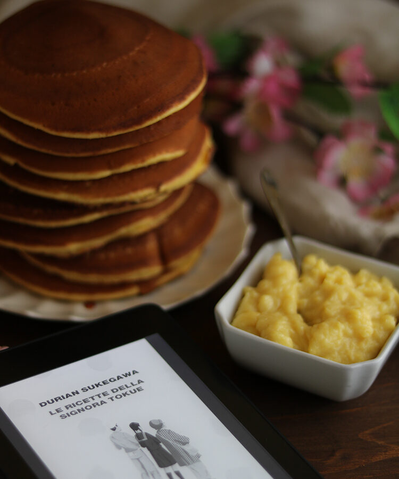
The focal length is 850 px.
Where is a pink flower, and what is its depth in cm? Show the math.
Location: (272, 75)
Endpoints: (265, 40), (279, 106)
Apparent size = sqrt((279 - 265)**2 + (106 - 40)**2) = 67 px
Real size ~ 5.2 cm
Depth = focal length * real size / apparent size = 850 * 5.2 / 67 = 66.0 cm
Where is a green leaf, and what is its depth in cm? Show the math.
Location: (327, 97)
Endpoints: (303, 85), (351, 108)
Apparent size = sqrt((351 - 303)**2 + (108 - 85)**2) = 53 px
Real size ~ 4.1 cm
Depth = focal length * real size / apparent size = 850 * 4.1 / 53 = 65.8 cm
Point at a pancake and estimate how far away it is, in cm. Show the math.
Location: (140, 247)
Endpoints: (49, 272), (217, 216)
Apparent size = sqrt((217 - 49)**2 + (272 - 216)**2) = 177 px
Real size ~ 11.3 cm
Depth = focal length * real size / apparent size = 850 * 11.3 / 177 = 54.3 cm
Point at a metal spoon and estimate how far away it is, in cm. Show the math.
Location: (278, 212)
Endpoints: (263, 168), (299, 274)
Apparent size = sqrt((299 - 263)**2 + (274 - 168)**2) = 112 px
Real size ~ 7.1 cm
Depth = focal length * real size / apparent size = 850 * 7.1 / 112 = 53.9 cm
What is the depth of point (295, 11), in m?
0.701
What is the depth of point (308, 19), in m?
0.698
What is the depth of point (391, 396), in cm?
49.2
